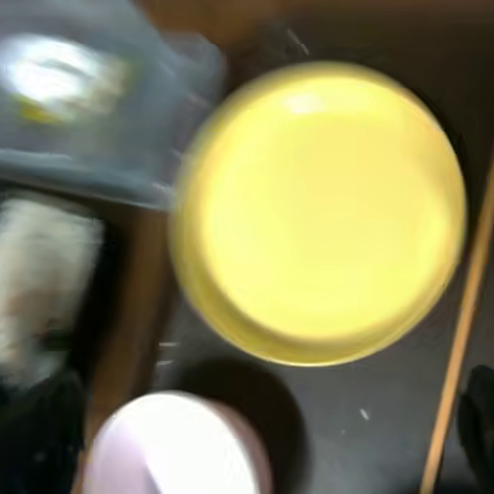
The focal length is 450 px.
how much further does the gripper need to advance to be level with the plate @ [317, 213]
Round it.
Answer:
20 centimetres.
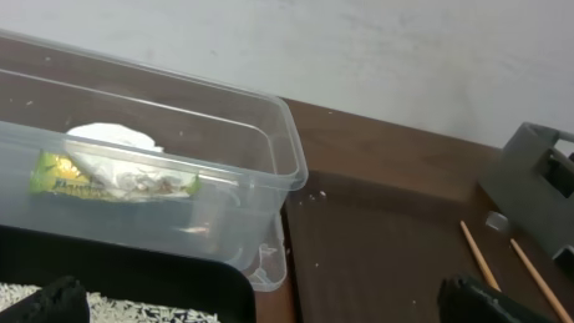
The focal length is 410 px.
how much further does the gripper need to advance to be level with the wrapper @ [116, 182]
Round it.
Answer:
14 centimetres.
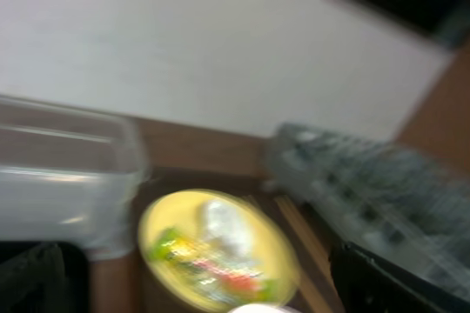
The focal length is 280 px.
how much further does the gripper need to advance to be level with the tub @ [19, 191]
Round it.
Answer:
12 centimetres.
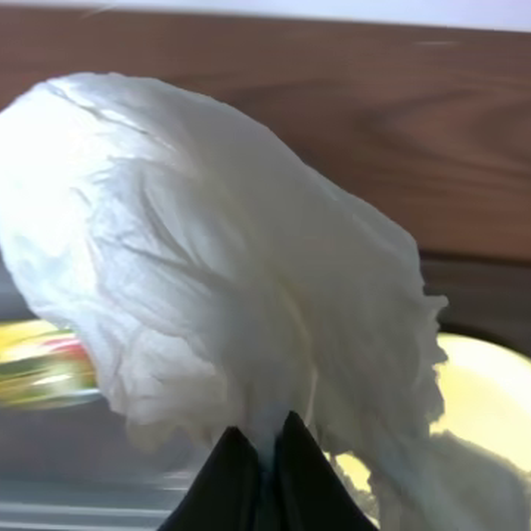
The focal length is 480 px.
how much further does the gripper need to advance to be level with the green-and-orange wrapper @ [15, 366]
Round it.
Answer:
16 centimetres.
